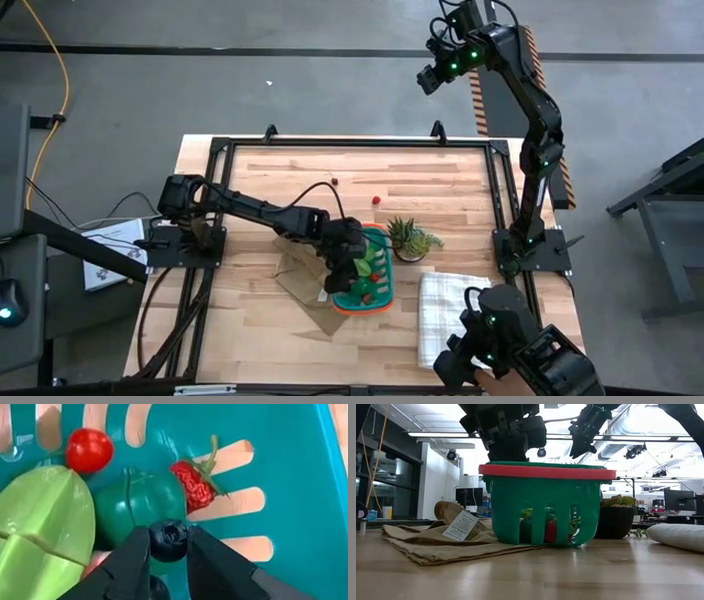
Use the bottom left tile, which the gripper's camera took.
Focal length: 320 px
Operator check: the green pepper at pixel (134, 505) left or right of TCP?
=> left
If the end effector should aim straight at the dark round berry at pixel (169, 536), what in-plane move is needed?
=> Adjust 2 millimetres to the left and 5 millimetres up.
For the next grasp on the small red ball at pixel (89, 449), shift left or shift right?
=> Left!
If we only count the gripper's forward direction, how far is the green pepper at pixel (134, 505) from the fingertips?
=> 41 millimetres from the fingertips.
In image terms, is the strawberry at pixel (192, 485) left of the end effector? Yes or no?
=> no
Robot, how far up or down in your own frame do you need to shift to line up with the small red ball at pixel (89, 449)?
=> About 18 millimetres up.
